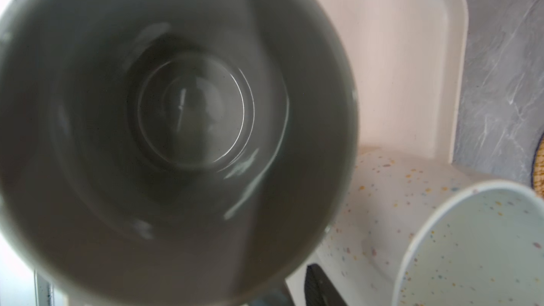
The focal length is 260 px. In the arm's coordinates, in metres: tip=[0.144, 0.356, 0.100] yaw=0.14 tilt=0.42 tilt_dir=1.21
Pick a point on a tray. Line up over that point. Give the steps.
Tray: at (396, 7)
Spot straight below the gripper: (220, 195)
Error right in the image ≈ 0.130 m
Error up in the image ≈ 0.124 m
Image right, in the arm's axes = (cos(yaw), sin(yaw)) = (cos(0.14), sin(0.14)) = (0.990, 0.140)
Image up, in the arm's axes = (-sin(yaw), cos(yaw)) = (-0.140, 0.990)
Move = error right × image right + error up × image up = 0.130 × (0.990, 0.140) + 0.124 × (-0.140, 0.990) = (0.111, 0.141) m
New position = tip + move = (0.144, 0.356) + (0.111, 0.141) = (0.255, 0.497) m
Distance to move = √(0.111² + 0.141²) = 0.179 m
Lined up before the move (within 0.02 m)? 0.179 ≥ 0.02, so no
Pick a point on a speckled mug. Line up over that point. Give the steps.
Speckled mug: at (408, 237)
Spot straight below the gripper: (220, 195)
Error right in the image ≈ 0.062 m
Error up in the image ≈ 0.011 m, after correcting for the viewing angle (in raw pixels, the point is below the landing spot)
Image right, in the arm's axes = (cos(yaw), sin(yaw)) = (cos(0.14), sin(0.14)) = (0.990, 0.140)
Image up, in the arm's axes = (-sin(yaw), cos(yaw)) = (-0.140, 0.990)
Move = error right × image right + error up × image up = 0.062 × (0.990, 0.140) + 0.011 × (-0.140, 0.990) = (0.060, 0.020) m
New position = tip + move = (0.144, 0.356) + (0.060, 0.020) = (0.204, 0.376) m
Distance to move = √(0.060² + 0.020²) = 0.063 m
Lined up before the move (within 0.02 m)? 0.063 ≥ 0.02, so no
